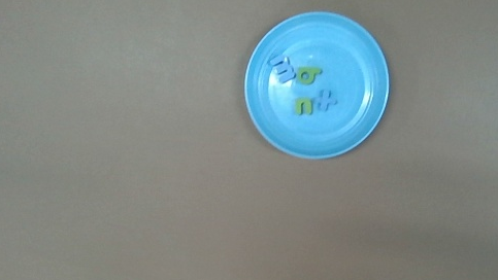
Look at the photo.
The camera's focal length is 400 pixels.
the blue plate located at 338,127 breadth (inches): 7.9
